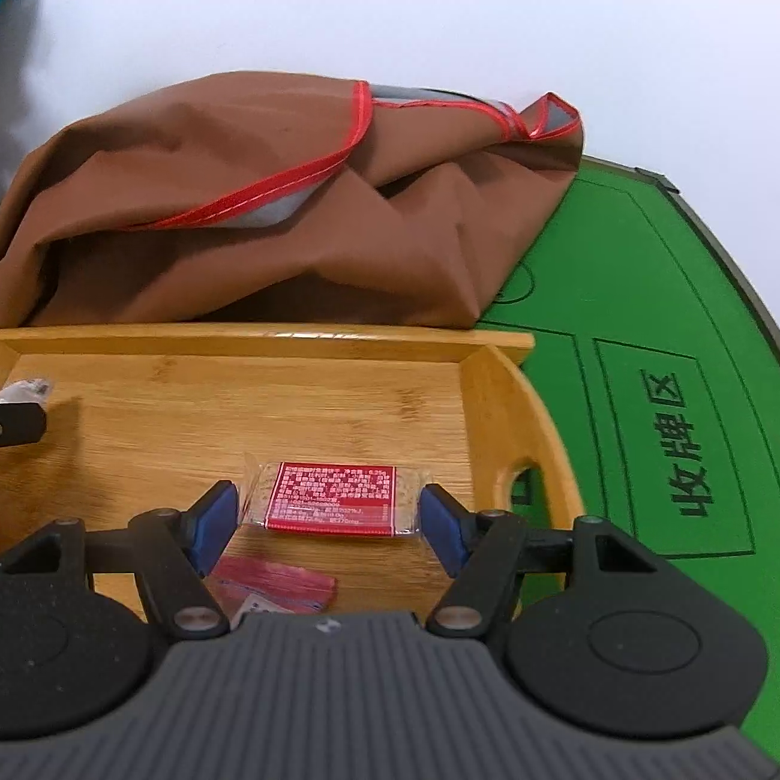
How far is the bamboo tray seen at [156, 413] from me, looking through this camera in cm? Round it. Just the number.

23

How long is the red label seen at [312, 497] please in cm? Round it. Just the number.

4

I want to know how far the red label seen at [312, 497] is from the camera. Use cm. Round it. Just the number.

15

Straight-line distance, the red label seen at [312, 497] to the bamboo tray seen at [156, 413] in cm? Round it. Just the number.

12

